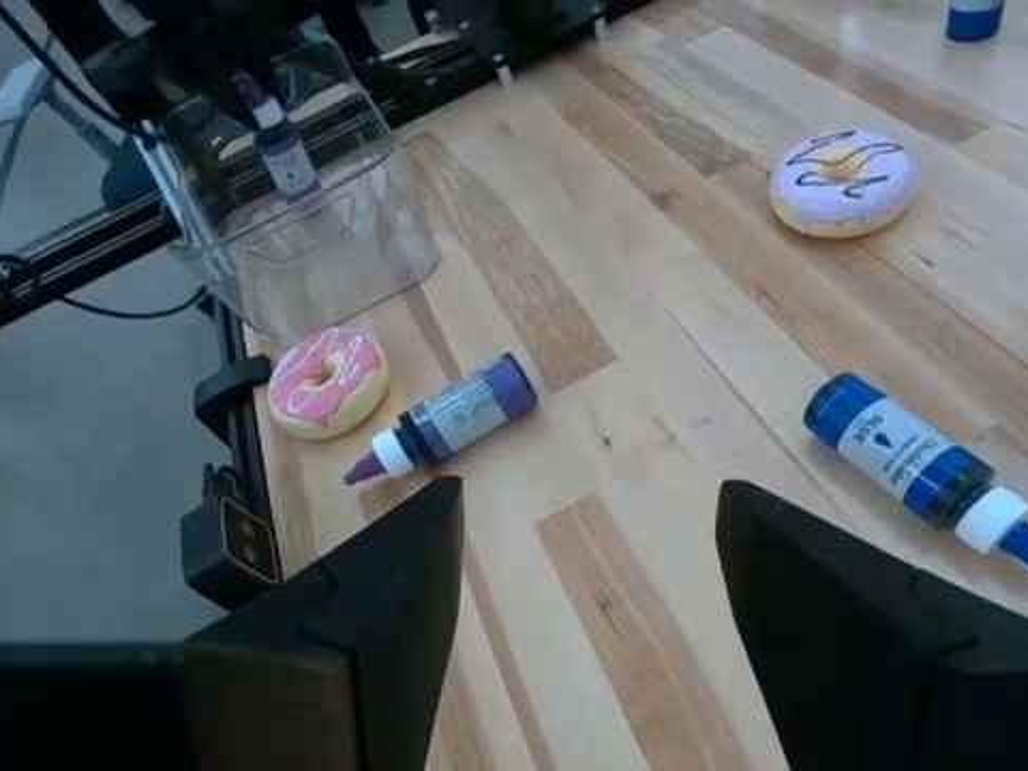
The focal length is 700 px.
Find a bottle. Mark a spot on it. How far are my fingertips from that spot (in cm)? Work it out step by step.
Where the fingertips would meet: at (593, 508), depth: about 10.9 cm
Bottle: at (934, 474), depth: about 29.0 cm
Ahead = object depth - fingertip depth = 29.0 - 10.9 = 18.1 cm
Right of the fingertips: about 16.1 cm
Down from the fingertips: about 1.7 cm
Distance = sqrt(ahead^2 + right^2 + down^2) = sqrt(18.1^2 + 16.1^2 + 1.7^2) = 24.3 cm
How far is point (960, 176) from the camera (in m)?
0.435
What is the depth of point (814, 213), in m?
0.420
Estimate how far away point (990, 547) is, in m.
0.278
